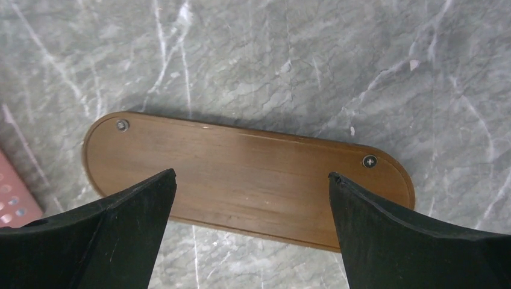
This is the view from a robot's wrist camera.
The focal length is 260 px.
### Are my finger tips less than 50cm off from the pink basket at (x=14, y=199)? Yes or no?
yes

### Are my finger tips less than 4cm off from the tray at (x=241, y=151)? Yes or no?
no

